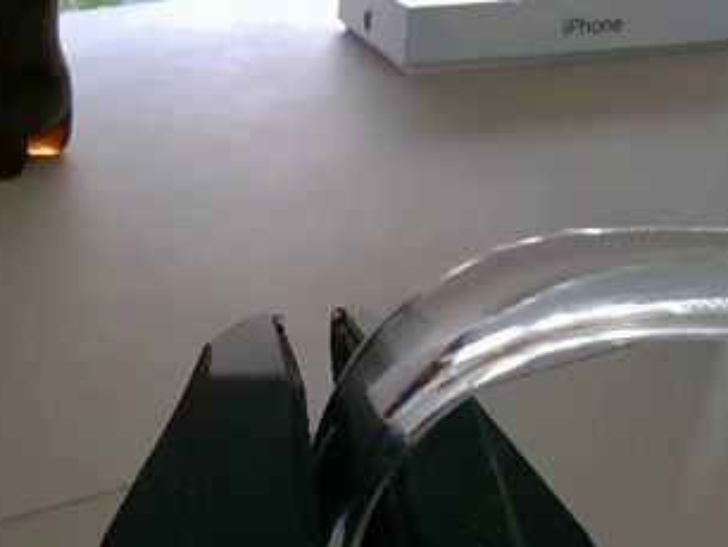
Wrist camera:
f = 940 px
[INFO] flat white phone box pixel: (x=548, y=5)
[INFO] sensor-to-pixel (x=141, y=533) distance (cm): 6.5
